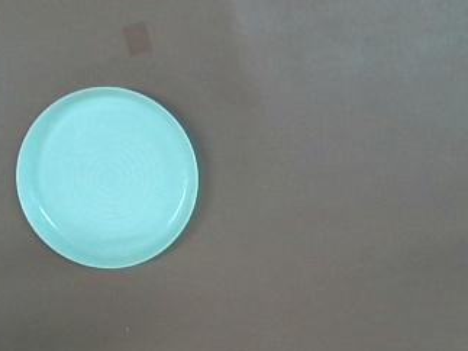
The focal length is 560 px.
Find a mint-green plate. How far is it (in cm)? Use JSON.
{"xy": [107, 174], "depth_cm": 58.2}
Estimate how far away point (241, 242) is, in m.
0.593
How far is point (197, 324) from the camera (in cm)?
60.7
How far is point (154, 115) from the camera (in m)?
0.571
